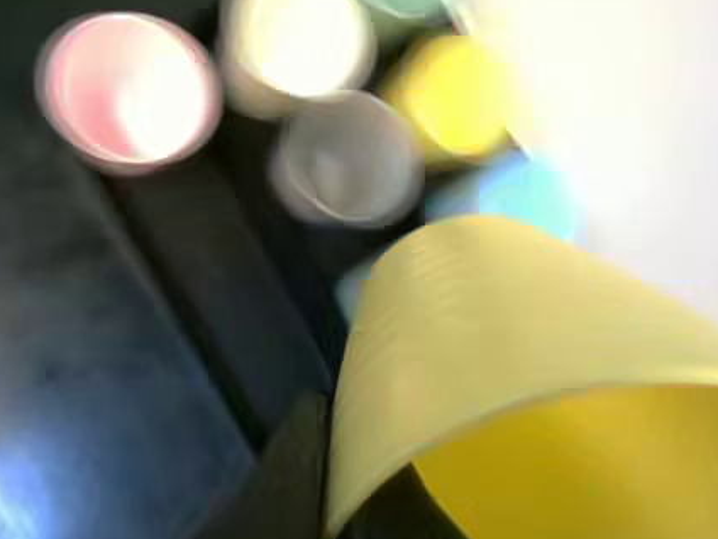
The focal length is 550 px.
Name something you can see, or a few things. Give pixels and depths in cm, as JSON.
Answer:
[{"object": "blue cup", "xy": [520, 192], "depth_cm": 36.0}, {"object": "white cup", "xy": [297, 31], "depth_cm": 31.0}, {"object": "grey cup", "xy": [346, 158], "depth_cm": 32.4}, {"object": "stored yellow cup", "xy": [452, 90], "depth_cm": 34.5}, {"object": "pink cup", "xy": [127, 90], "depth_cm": 27.5}]

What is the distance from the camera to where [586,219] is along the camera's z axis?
38.8 cm

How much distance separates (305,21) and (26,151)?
182 mm

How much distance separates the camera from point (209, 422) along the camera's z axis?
34.5 centimetres

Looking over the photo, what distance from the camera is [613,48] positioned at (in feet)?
1.039

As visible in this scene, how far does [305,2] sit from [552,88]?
164 mm

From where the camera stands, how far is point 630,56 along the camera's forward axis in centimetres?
31.2

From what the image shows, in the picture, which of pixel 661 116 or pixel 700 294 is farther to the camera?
pixel 700 294

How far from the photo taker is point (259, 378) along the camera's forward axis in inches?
14.23

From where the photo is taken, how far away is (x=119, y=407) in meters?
0.320

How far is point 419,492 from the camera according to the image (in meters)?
0.067

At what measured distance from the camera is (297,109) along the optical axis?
0.308 m

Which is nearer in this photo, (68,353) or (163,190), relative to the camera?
(68,353)

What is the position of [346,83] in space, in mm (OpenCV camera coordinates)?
(-8, -105, 309)

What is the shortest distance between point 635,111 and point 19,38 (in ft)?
1.192

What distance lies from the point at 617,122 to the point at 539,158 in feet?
0.175

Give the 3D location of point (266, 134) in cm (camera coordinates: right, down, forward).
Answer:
(-5.9, -8.6, 34.4)
